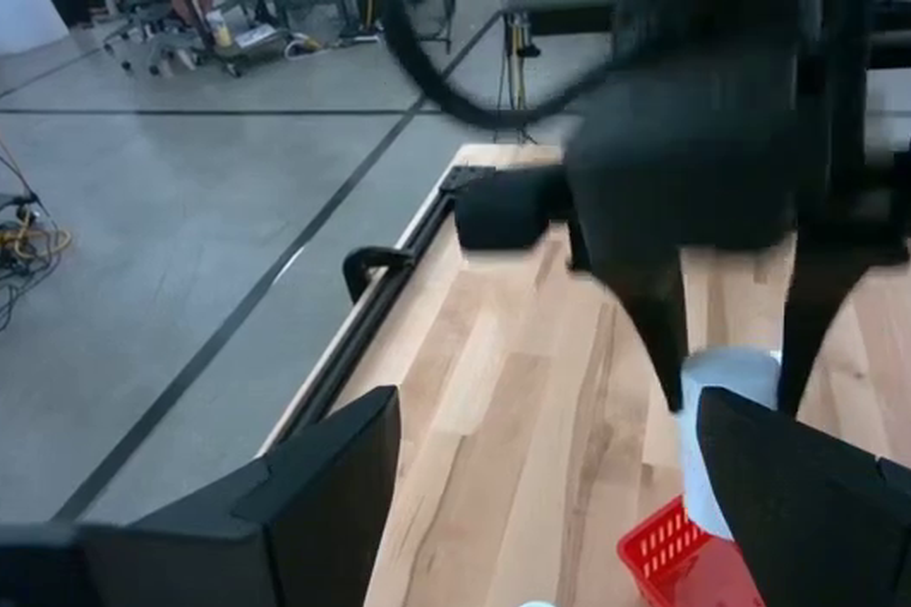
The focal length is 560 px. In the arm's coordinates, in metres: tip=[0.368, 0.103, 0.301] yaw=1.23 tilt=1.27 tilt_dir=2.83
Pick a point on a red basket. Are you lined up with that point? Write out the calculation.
Red basket: at (688, 568)
Where the gripper would land, going straight down: below the picture
Error right in the picture ≈ 0.083 m
Error up in the picture ≈ 0.111 m
Picture right, in the arm's axes = (cos(yaw), sin(yaw)) = (cos(1.23), sin(1.23)) = (0.334, 0.942)
Picture up, in the arm's axes = (-sin(yaw), cos(yaw)) = (-0.942, 0.334)
Move = error right · picture right + error up · picture up = 0.083 · (0.334, 0.942) + 0.111 · (-0.942, 0.334) = (-0.077, 0.115) m
Target = tip + move = (0.368, 0.103) + (-0.077, 0.115) = (0.291, 0.218) m
Length of the move = √((-0.077)² + 0.115²) = 0.138 m
Lined up (within 0.02 m)? 0.138 ≥ 0.02, so no
